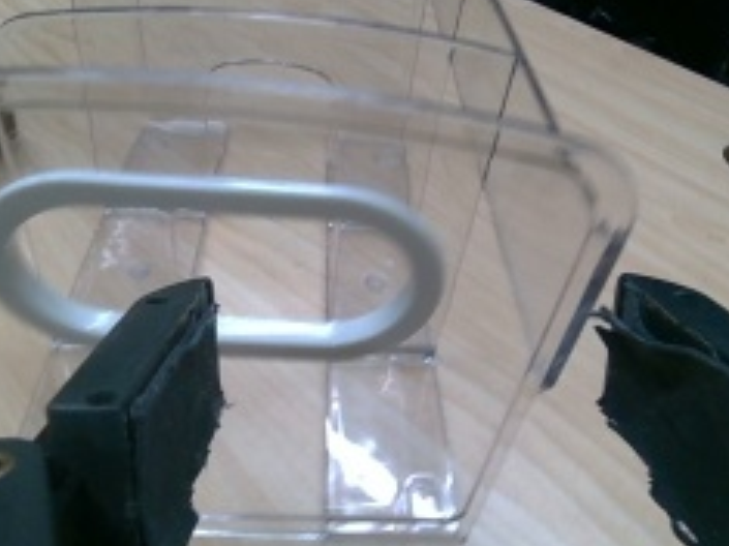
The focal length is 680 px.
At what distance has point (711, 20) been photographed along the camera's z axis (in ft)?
5.790

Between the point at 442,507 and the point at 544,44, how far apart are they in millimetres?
395

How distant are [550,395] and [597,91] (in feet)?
0.894

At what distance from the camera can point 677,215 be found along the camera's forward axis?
35.6 cm

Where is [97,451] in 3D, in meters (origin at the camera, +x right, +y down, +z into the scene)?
(-0.026, 0.017, 0.065)

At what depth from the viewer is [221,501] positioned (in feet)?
0.668

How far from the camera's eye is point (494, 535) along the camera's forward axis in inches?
8.38

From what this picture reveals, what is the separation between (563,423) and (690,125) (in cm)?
27.4

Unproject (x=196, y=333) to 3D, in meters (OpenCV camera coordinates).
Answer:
(-0.021, 0.008, 0.085)

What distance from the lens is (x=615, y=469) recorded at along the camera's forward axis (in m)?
0.235

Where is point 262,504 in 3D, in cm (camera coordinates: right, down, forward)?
(-3.1, 7.0, 20.4)

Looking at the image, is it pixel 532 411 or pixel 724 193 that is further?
pixel 724 193

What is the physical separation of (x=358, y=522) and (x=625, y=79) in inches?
15.33

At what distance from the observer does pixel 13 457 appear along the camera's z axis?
0.063 meters

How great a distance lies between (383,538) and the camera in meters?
0.208

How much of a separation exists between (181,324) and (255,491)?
0.137m

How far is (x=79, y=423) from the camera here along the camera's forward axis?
0.212ft

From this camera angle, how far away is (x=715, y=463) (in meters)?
0.074

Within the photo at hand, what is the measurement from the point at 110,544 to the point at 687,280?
30.6 centimetres
